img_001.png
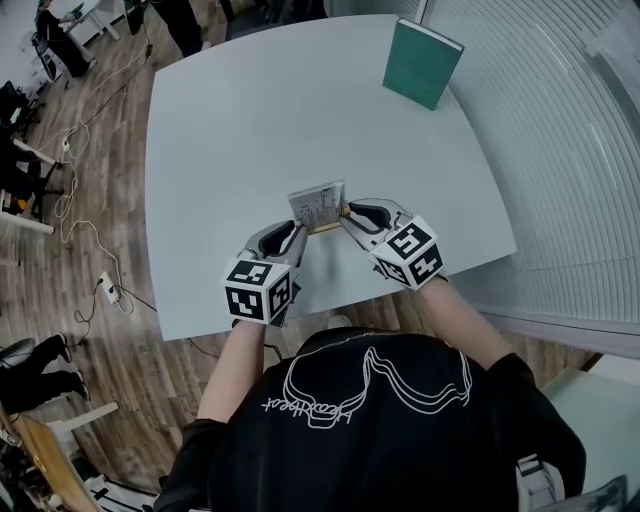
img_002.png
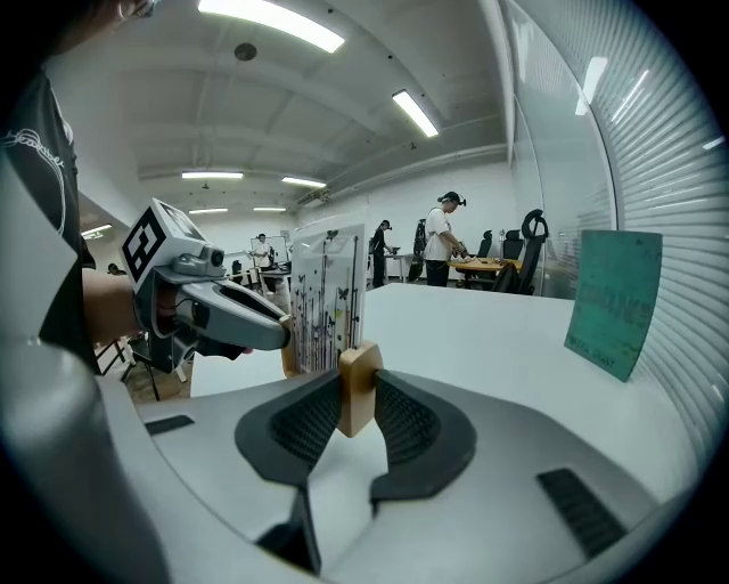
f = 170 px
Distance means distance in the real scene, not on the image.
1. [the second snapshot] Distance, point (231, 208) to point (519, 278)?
25.3ft.
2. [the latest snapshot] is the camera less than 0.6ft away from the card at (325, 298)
Yes.
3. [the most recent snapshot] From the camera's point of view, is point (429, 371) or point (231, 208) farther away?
Point (231, 208).
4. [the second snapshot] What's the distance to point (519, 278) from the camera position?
2.7ft.
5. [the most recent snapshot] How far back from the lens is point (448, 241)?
6.5ft.
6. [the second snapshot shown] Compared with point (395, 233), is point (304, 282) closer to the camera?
Yes.
